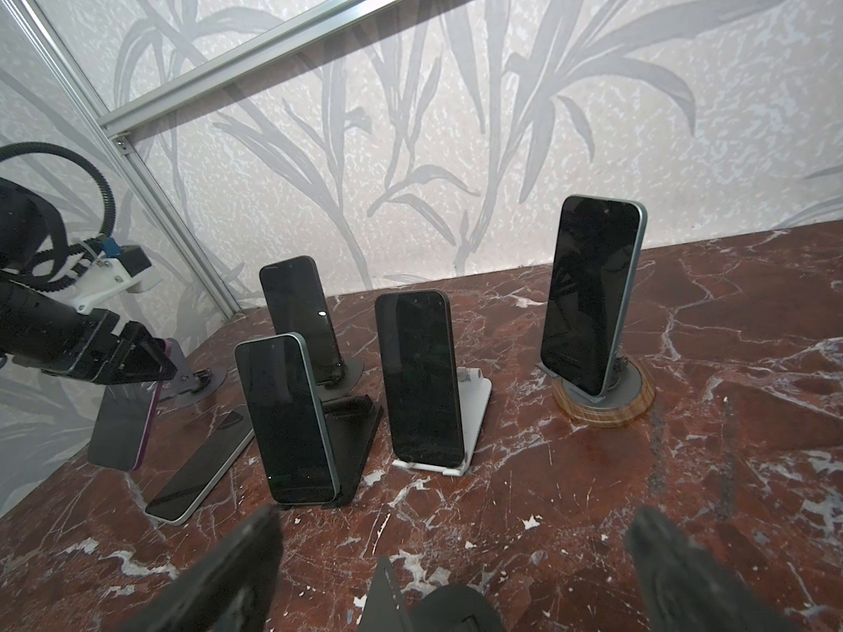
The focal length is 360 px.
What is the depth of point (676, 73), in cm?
44.6
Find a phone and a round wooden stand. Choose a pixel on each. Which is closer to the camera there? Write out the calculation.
Phone: at (601, 227), depth ≈ 26.6 cm
Round wooden stand: at (629, 398), depth ≈ 32.2 cm
Compare the depths: 26.6 < 32.2
Closer: phone
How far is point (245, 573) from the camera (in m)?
0.08
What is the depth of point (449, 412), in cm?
30.4
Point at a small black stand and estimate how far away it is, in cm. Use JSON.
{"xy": [454, 609], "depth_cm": 24.4}
